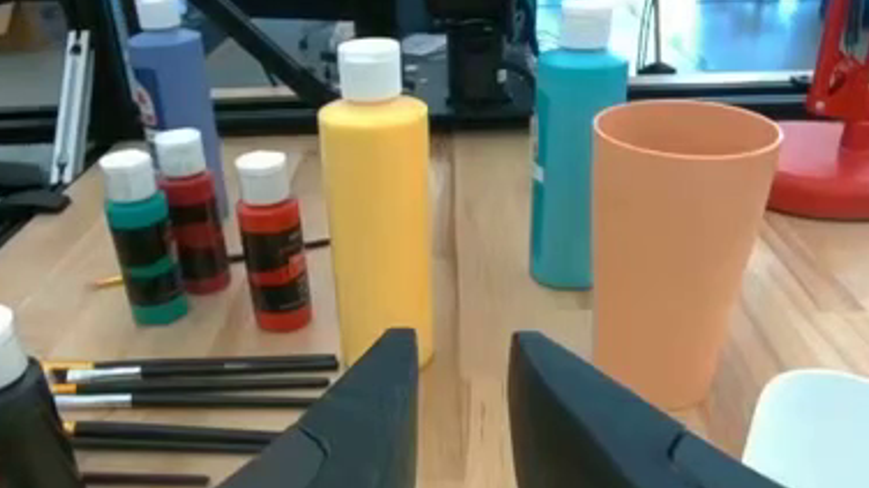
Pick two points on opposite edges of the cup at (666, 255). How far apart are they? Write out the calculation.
True span ≈ 6.4 cm
Edge pixels: (591, 251), (746, 260)
Apparent span = sqrt((746 - 591)^2 + (260 - 251)^2) = 155 px
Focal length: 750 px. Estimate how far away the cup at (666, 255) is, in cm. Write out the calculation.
Depth = focal length * true span / apparent span = 750 * 6.4 / 155 = 31.0 cm
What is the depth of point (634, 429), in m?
0.075
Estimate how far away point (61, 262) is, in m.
0.521
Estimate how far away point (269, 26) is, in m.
1.310
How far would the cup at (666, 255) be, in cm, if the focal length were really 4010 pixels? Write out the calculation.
Depth = focal length * true span / apparent span = 4010 * 6.4 / 155 = 165.6 cm
